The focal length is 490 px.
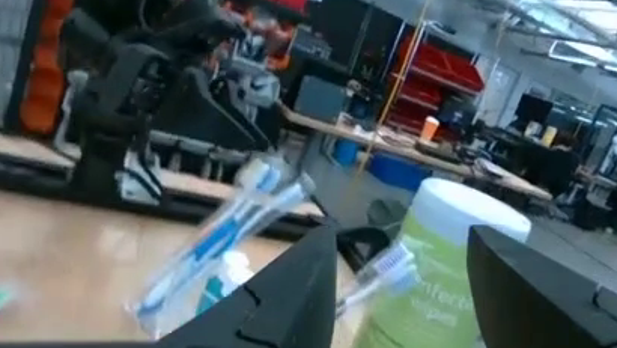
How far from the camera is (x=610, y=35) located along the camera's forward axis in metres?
5.423

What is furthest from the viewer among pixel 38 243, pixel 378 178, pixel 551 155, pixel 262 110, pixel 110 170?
pixel 551 155

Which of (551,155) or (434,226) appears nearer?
(434,226)

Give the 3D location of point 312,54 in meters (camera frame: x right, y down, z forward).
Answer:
(0.024, -0.575, 2.339)

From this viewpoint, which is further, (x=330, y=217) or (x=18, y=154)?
(x=330, y=217)

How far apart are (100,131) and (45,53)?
2123 millimetres

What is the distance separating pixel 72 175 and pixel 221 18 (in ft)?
1.086

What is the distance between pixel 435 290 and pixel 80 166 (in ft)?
1.517

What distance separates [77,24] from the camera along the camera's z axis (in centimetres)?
43.5

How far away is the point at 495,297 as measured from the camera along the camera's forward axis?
0.087 meters

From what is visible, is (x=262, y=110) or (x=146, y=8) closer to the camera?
(x=146, y=8)

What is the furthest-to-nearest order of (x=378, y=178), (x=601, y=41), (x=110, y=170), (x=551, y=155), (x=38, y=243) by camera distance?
(x=601, y=41)
(x=551, y=155)
(x=378, y=178)
(x=110, y=170)
(x=38, y=243)

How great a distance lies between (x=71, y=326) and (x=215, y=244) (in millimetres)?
134

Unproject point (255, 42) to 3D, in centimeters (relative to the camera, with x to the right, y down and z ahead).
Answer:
(-23.5, -59.3, 221.2)

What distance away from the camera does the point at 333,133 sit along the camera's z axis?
2.337 metres

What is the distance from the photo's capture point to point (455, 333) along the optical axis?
409mm

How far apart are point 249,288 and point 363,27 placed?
5.018 meters

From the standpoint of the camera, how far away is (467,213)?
39.1cm

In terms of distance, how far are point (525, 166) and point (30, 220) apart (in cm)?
516.6

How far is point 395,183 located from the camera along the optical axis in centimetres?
394.9

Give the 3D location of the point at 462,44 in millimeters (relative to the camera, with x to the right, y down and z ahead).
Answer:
(1820, -1523, 5520)

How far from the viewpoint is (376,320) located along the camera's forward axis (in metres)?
0.445

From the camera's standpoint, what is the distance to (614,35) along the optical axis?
5407mm
